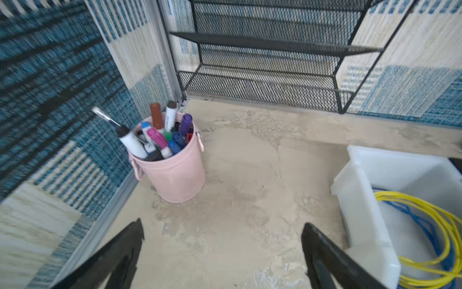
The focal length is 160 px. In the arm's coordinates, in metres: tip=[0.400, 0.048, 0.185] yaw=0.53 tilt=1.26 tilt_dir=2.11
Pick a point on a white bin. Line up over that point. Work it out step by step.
White bin: pixel (384, 234)
Where the gripper would land: (226, 278)
Gap right in the image ≈ 0.167 m
Gap up in the image ≈ 0.022 m
Image right, in the arm's axes = (cos(yaw), sin(yaw)) = (cos(0.53), sin(0.53)) = (0.863, 0.506)
Image up, in the arm's axes = (-sin(yaw), cos(yaw)) = (-0.506, 0.863)
Move = gap right × image right + gap up × image up = 0.167 × (0.863, 0.506) + 0.022 × (-0.506, 0.863) = (0.133, 0.103) m
Goal = tip + move = (0.400, 0.048) + (0.133, 0.103) = (0.533, 0.151) m
Length of the move = √(0.133² + 0.103²) = 0.168 m
Already lined up (within 0.02 m)? 0.168 ≥ 0.02, so no
